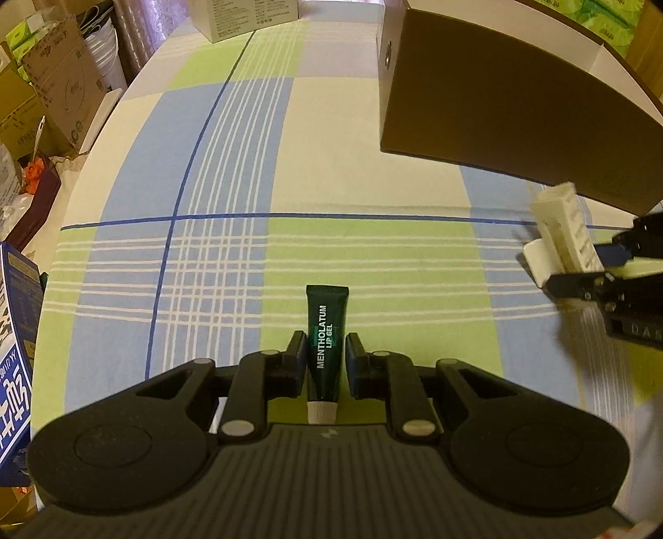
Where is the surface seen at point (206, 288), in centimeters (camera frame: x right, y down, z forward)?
(-7.6, 1.4, 18.0)

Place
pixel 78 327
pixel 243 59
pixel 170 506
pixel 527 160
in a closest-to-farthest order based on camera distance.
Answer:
pixel 170 506
pixel 78 327
pixel 527 160
pixel 243 59

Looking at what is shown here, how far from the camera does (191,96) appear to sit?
0.259 m

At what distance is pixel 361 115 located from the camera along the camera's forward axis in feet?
0.809

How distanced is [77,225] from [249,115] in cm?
18.1

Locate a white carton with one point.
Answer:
(245, 16)

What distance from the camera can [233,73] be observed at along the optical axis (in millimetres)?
275

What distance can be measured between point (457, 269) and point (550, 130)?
0.132m

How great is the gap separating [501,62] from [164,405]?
22.4cm

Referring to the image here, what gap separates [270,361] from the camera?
0.332ft

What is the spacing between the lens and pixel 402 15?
129 mm

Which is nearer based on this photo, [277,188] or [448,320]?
[448,320]

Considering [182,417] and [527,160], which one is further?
[527,160]

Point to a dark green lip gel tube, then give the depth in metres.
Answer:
(327, 339), 0.147 metres

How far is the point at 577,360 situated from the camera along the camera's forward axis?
6.38 inches

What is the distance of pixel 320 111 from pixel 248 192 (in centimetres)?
10.4

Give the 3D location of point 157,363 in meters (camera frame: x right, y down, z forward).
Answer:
(-0.104, 0.059, 0.159)

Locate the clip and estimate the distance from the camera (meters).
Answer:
(561,231), 0.149 meters

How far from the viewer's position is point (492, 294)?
183 millimetres

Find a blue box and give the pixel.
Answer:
(15, 331)

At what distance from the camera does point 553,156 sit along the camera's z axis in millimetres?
192
